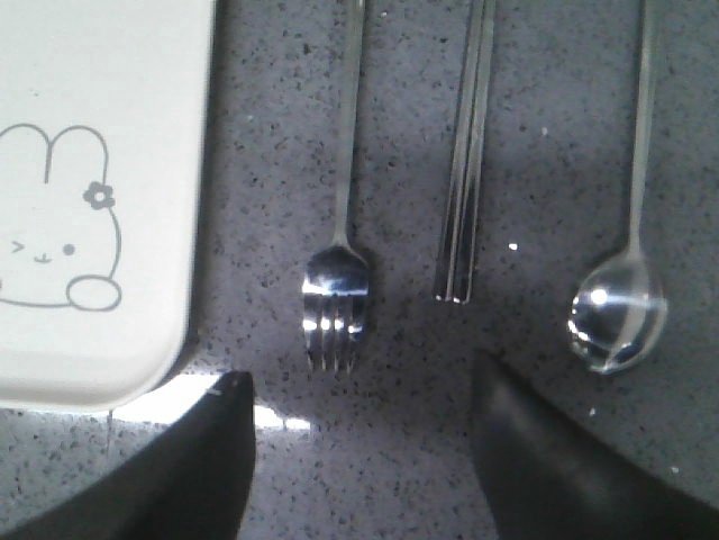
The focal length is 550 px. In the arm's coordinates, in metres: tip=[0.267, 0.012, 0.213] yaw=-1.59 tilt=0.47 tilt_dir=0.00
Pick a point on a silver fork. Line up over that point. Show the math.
Silver fork: pixel (335, 287)
Going straight down, the gripper lands at: (371, 367)
Error right in the picture ≈ -0.014 m
Error up in the picture ≈ 0.032 m
Picture right, in the arm's axes = (cos(yaw), sin(yaw)) = (cos(-1.59), sin(-1.59)) = (-0.019, -1.000)
Picture up, in the arm's axes = (-sin(yaw), cos(yaw)) = (1.000, -0.019)
Move = error right × picture right + error up × picture up = -0.014 × (-0.019, -1.000) + 0.032 × (1.000, -0.019) = (0.032, 0.013) m
Target = tip + move = (0.267, 0.012) + (0.032, 0.013) = (0.299, 0.025) m
Length of the move = √(0.032² + 0.013²) = 0.035 m
Lined up already (within 0.02 m)? 0.035 ≥ 0.02, so no
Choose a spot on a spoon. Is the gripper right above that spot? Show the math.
Spoon: pixel (618, 317)
Going straight down, the gripper lands at: (371, 367)
Error right in the picture ≈ 0.098 m
Error up in the picture ≈ 0.017 m
Picture right, in the arm's axes = (cos(yaw), sin(yaw)) = (cos(-1.59), sin(-1.59)) = (-0.019, -1.000)
Picture up, in the arm's axes = (-sin(yaw), cos(yaw)) = (1.000, -0.019)
Move = error right × picture right + error up × picture up = 0.098 × (-0.019, -1.000) + 0.017 × (1.000, -0.019) = (0.015, -0.098) m
Target = tip + move = (0.267, 0.012) + (0.015, -0.098) = (0.282, -0.086) m
Length of the move = √(0.015² + (-0.098)²) = 0.099 m
Lined up (within 0.02 m)? 0.099 ≥ 0.02, so no
